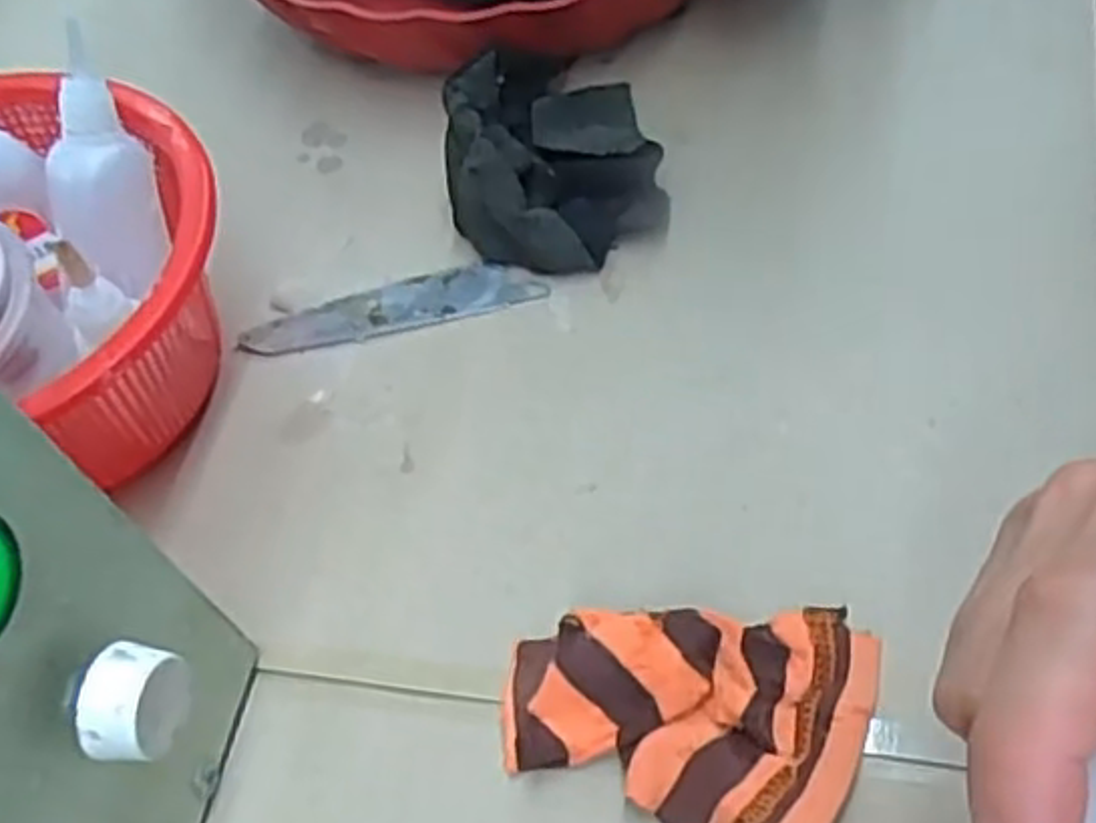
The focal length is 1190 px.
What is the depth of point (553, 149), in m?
0.419
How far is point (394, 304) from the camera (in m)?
0.420
